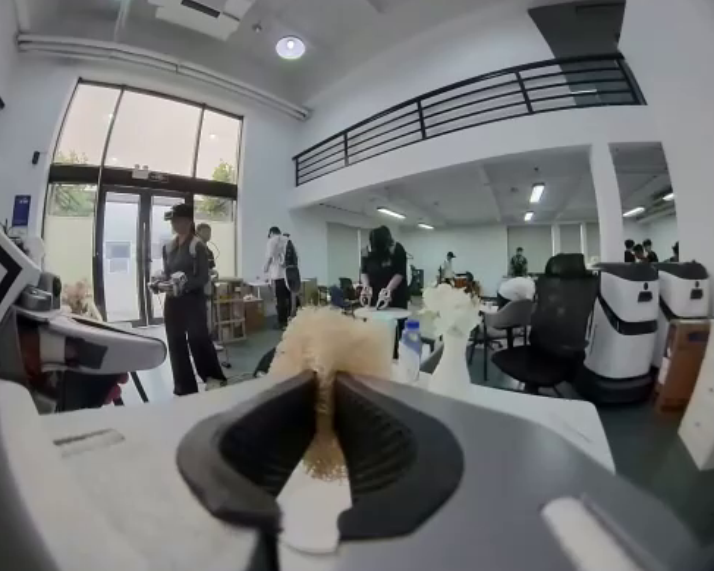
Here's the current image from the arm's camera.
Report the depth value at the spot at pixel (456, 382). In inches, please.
18.8 in.
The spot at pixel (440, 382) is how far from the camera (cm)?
50.2 cm.
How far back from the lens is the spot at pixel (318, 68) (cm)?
338.0 cm.
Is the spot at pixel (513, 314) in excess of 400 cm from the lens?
Nope.
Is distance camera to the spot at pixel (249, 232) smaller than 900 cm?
Yep.
